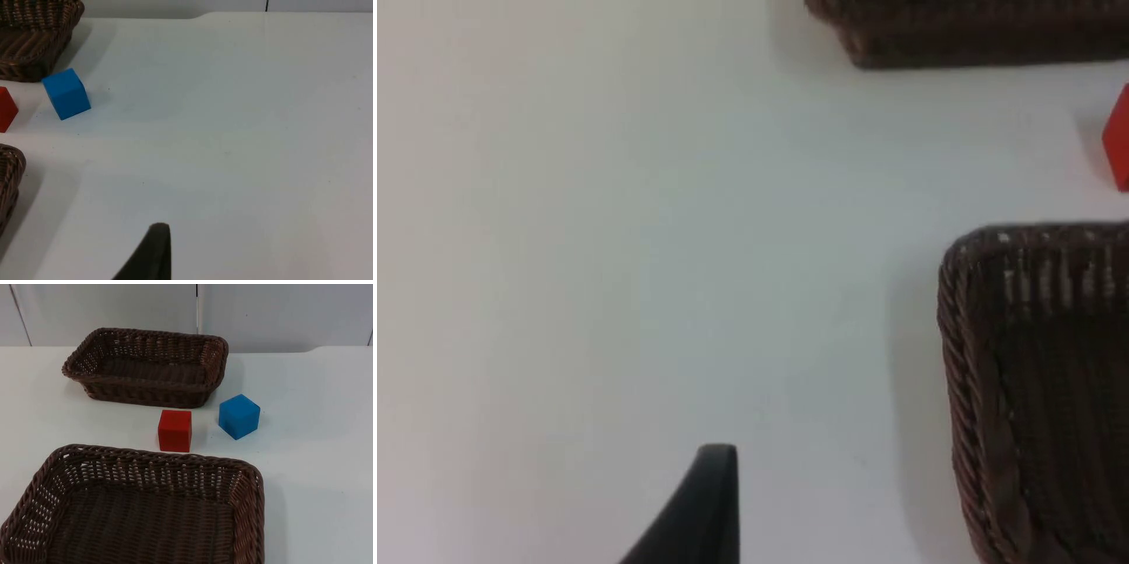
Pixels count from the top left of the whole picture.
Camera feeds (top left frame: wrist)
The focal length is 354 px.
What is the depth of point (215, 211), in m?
0.43
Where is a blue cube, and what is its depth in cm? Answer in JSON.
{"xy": [67, 92], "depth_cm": 52.1}
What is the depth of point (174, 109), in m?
0.55
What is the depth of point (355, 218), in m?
0.42
